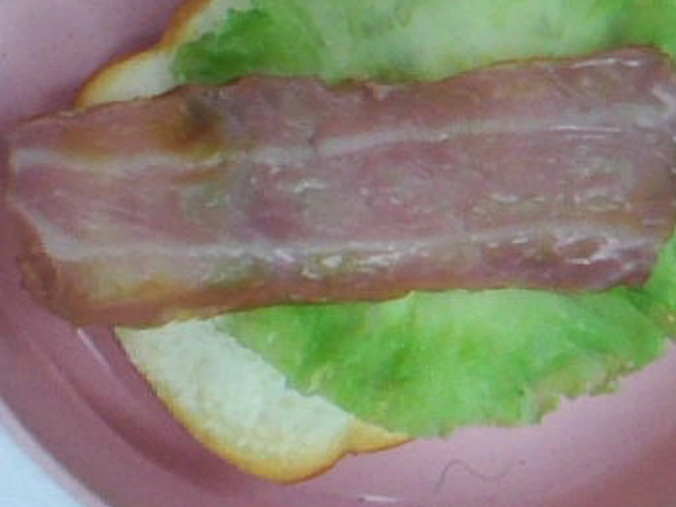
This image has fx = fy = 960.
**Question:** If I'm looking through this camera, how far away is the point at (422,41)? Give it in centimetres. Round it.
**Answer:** 19

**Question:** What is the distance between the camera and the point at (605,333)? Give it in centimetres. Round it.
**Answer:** 20

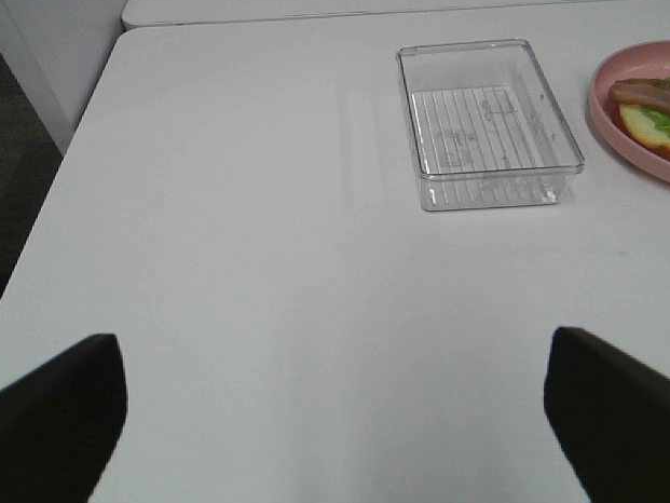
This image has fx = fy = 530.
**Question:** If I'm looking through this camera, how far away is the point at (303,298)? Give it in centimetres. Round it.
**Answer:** 42

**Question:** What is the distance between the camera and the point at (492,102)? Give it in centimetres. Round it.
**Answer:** 56

